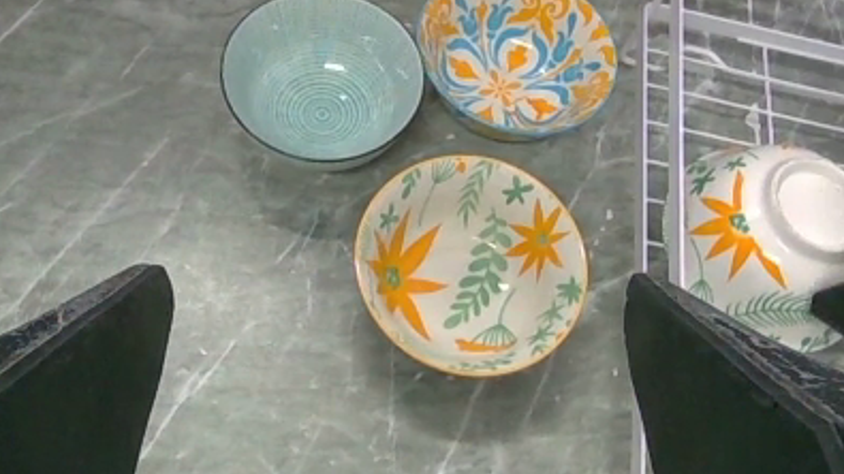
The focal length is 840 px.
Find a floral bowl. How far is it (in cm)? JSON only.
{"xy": [520, 56], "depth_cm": 54.3}
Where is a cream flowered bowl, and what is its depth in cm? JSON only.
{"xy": [473, 265], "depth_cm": 47.3}
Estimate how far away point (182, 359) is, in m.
0.437
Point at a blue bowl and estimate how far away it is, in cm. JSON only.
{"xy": [321, 67], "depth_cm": 49.2}
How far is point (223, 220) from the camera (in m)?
0.476
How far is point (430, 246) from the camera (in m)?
0.473
